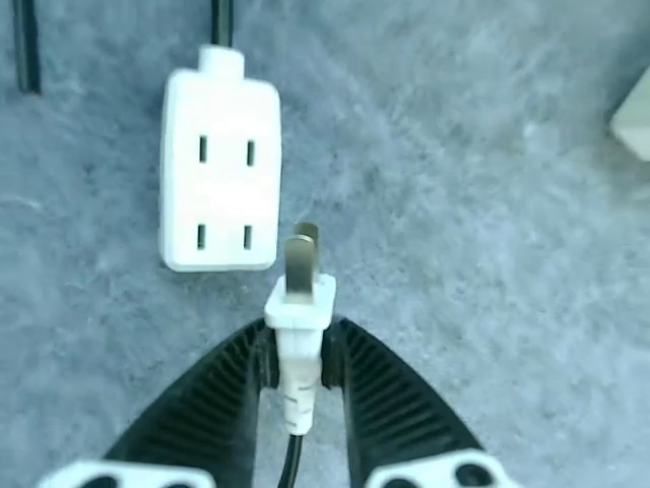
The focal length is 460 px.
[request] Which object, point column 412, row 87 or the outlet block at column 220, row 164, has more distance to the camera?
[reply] point column 412, row 87
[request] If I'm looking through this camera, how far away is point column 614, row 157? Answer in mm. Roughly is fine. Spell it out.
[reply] one hundred forty-seven millimetres
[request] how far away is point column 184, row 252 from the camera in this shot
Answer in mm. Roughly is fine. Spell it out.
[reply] one hundred thirteen millimetres
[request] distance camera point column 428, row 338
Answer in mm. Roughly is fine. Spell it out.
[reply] one hundred fifty-one millimetres
